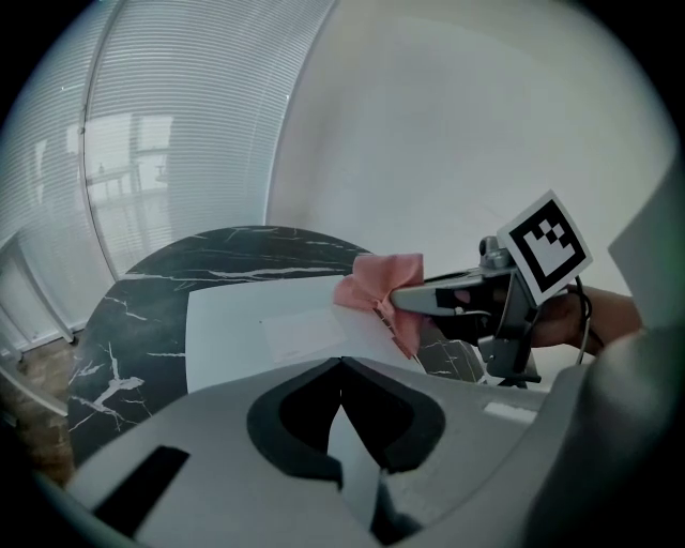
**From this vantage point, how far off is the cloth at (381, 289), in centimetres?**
19.5 cm

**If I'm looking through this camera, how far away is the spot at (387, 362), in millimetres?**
176 mm

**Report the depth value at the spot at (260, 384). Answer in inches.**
2.4 in

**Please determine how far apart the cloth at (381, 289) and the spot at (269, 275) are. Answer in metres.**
0.234 m

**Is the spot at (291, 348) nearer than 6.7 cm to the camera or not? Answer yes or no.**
No

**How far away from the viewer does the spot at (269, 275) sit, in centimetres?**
31.8 cm

